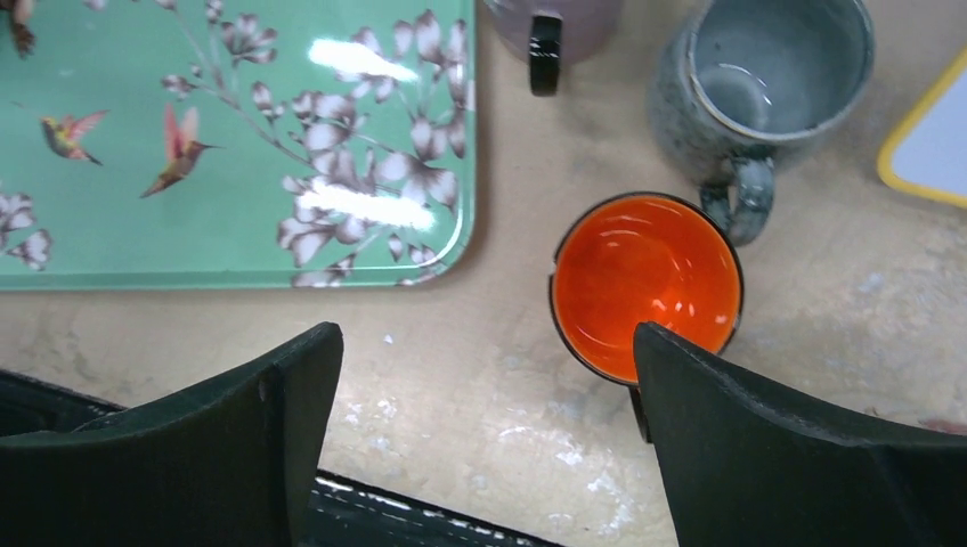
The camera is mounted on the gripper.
Q: In relation to the green floral tray at (236, 153), is the mug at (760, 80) right or left in the image? Return JSON.
A: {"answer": "right"}
Q: Which way do you shift the gripper sideways to narrow the gap between it and the orange cup? Return JSON.
A: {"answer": "right"}
Q: Moving the green floral tray at (236, 153) toward the orange cup: up or down, as seen in the picture? Return JSON.
A: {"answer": "down"}
Q: Which way in the image, up or down, should the robot move the mug to put it at the orange cup? Return JSON.
A: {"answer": "down"}
Q: Does a forward move of 10 cm leave the gripper's fingertips short of the green floral tray at (236, 153)? Return JSON.
A: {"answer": true}
